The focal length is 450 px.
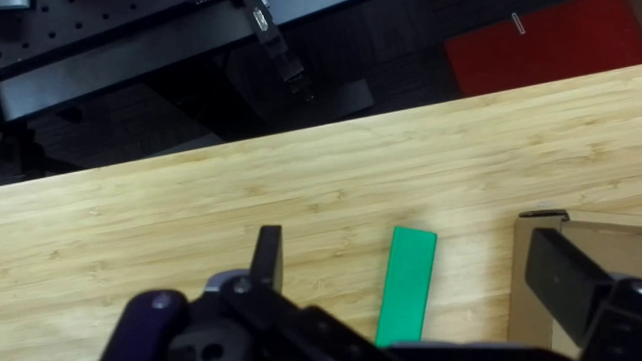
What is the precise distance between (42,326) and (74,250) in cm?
6.2

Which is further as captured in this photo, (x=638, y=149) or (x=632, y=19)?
(x=632, y=19)

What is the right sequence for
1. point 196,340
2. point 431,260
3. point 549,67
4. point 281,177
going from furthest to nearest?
point 549,67 > point 281,177 > point 431,260 > point 196,340

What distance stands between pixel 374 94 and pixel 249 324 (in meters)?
1.076

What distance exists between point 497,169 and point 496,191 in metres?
0.017

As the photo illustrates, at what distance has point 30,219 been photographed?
351 mm

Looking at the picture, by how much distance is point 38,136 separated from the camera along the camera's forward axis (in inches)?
47.47

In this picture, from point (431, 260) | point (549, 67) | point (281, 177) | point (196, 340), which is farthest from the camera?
point (549, 67)

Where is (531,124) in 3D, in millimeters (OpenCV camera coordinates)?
(152, -40, 327)

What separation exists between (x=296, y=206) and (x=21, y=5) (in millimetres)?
306

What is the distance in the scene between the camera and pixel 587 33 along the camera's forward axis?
112.0 centimetres

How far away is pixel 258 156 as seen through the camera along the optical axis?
13.38 inches

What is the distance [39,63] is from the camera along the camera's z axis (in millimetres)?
412

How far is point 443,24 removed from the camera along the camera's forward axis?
1.151 m

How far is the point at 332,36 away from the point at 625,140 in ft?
3.043

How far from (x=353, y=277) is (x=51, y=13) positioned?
1.145 feet

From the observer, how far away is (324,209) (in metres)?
0.332

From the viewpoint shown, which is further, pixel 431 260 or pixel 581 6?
pixel 581 6

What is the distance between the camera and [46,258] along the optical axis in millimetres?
347

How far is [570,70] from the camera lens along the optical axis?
1.107 metres

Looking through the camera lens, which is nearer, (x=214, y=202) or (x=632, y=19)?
(x=214, y=202)

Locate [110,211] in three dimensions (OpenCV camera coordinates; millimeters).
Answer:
(-160, 23, 345)

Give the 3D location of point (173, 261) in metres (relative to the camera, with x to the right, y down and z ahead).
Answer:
(-0.110, 0.061, 0.337)
